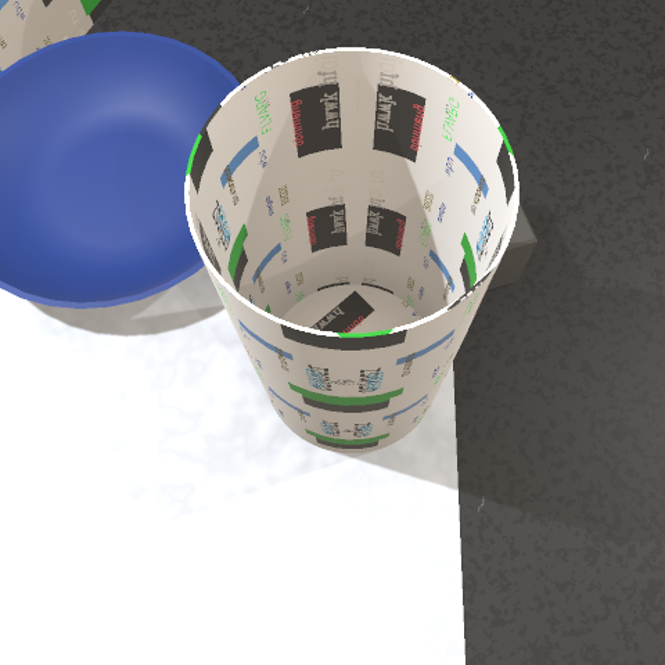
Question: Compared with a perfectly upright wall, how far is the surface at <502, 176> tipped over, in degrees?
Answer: 1°

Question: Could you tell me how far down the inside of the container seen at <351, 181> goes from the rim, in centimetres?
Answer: 15.4 centimetres

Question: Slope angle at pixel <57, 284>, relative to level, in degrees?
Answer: 41°

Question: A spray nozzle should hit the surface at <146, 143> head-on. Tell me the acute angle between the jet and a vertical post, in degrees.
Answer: 0°

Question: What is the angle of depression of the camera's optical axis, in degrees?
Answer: 69°

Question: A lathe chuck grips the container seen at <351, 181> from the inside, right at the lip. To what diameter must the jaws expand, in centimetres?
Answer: 8.6 centimetres

